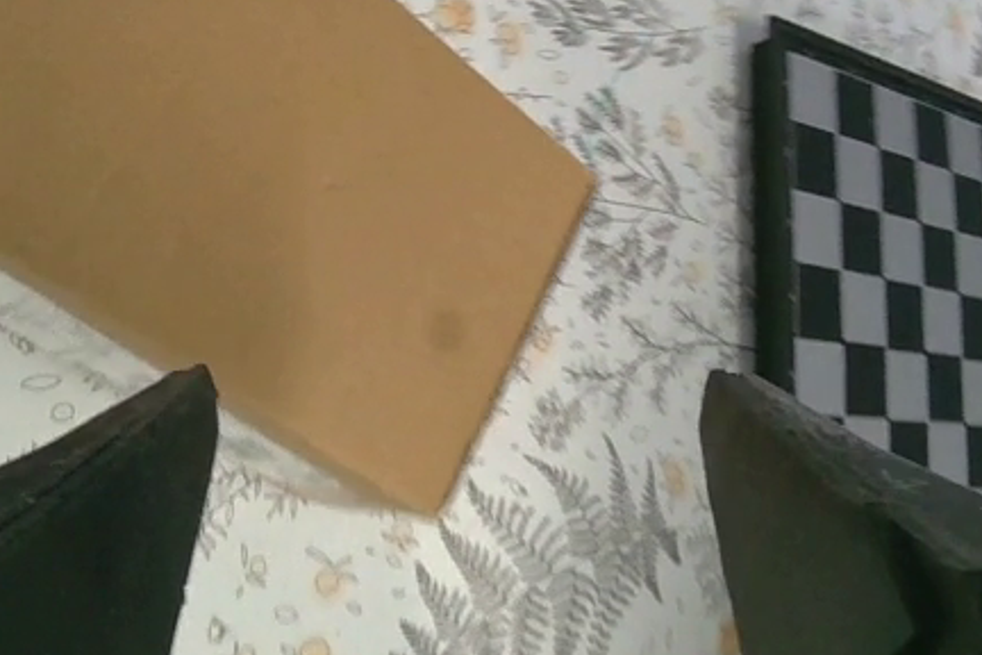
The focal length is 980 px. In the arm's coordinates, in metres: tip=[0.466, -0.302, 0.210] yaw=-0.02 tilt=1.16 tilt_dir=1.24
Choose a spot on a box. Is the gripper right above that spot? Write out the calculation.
Box: pixel (119, 85)
Where the gripper would land: (110, 423)
Gap right in the image: about -0.030 m
Gap up in the image: about 0.073 m
Image right, in the arm's axes = (cos(yaw), sin(yaw)) = (cos(-0.02), sin(-0.02)) = (1.000, -0.020)
Image up, in the arm's axes = (-sin(yaw), cos(yaw)) = (0.020, 1.000)
Move = gap right * image right + gap up * image up = -0.030 * (1.000, -0.020) + 0.073 * (0.020, 1.000) = (-0.029, 0.074) m
Target = tip + move = (0.466, -0.302) + (-0.029, 0.074) = (0.437, -0.228) m
Length of the move = sqrt((-0.029)^2 + 0.074^2) = 0.079 m
Lined up (within 0.02 m)? 0.079 >= 0.02, so no
